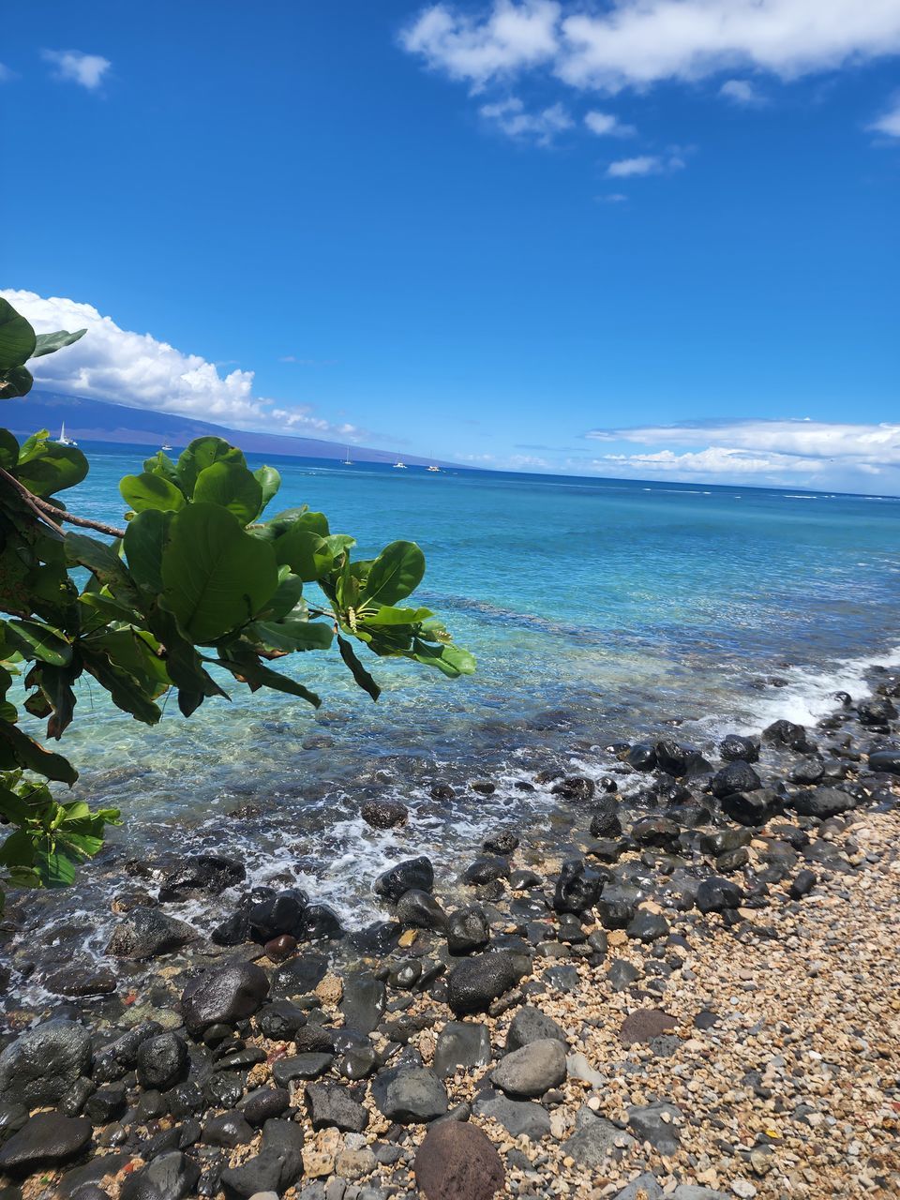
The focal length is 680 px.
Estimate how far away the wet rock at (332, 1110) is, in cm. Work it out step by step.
Endpoints: (308, 1110), (367, 1110)
True size ~ 35.4 cm
Apparent size = 367 - 308 = 59 px
Depth = focal length * true size / apparent size = 680 * 35.4 / 59 = 408.0 cm
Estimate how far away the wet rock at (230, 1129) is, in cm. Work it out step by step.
Endpoints: (201, 1130), (253, 1130)
True size ~ 30.6 cm
Apparent size = 253 - 201 = 52 px
Depth = focal length * true size / apparent size = 680 * 30.6 / 52 = 400.2 cm
